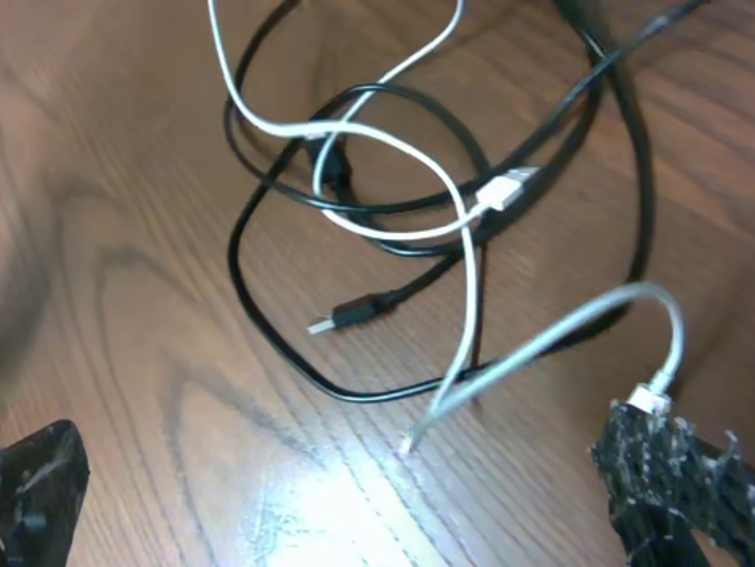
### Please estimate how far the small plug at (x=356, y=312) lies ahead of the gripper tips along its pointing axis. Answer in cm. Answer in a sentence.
The small plug at (x=356, y=312) lies ahead of the gripper tips, along the gripper axis, by 14.2 centimetres.

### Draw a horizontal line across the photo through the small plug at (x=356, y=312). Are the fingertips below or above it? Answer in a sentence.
The fingertips appear below the small plug at (x=356, y=312) in the photo.

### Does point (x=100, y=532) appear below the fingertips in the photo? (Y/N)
Y.

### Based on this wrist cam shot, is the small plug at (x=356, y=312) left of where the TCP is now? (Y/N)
N

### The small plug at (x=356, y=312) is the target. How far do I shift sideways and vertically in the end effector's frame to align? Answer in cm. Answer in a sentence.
To center the small plug at (x=356, y=312) on the tool axis, the gripper moves 1.2 centimetres to the right and 4.3 centimetres down.

